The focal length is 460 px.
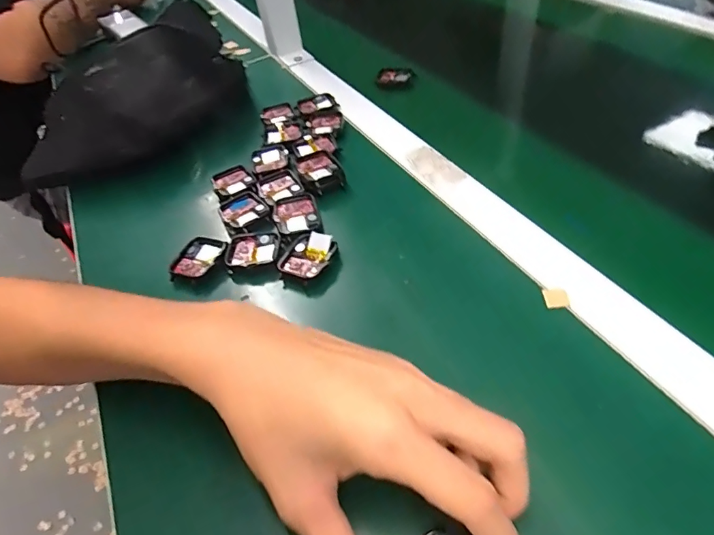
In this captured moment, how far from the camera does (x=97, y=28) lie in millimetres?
794

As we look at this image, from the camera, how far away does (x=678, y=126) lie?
2.760ft

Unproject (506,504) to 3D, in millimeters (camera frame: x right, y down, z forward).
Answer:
(68, 107, 208)

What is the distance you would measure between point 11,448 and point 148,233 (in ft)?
3.233

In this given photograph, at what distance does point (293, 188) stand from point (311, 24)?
30.6cm

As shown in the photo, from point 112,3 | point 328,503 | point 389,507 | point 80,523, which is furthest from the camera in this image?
point 80,523

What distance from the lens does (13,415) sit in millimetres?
1158

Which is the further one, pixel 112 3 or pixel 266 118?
pixel 112 3

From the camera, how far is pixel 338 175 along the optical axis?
41.0 cm

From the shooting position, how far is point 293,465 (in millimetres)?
198

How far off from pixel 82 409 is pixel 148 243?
922mm

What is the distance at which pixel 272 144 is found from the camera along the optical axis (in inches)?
18.56

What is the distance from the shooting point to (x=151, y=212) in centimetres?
47.9

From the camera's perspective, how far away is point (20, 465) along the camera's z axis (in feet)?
3.496

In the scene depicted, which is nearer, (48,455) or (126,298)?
(126,298)

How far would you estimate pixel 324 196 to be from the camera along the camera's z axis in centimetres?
41.5

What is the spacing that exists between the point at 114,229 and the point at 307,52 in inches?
13.61

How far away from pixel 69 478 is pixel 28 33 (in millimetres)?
909

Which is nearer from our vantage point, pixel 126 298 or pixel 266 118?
pixel 126 298

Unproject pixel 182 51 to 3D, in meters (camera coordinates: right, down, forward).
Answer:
(-0.206, -0.255, 0.541)

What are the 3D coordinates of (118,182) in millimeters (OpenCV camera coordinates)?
(-250, -90, 480)

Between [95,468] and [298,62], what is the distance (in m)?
0.995

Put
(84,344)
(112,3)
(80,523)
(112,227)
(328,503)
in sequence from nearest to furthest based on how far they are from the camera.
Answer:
(328,503) → (84,344) → (112,227) → (112,3) → (80,523)
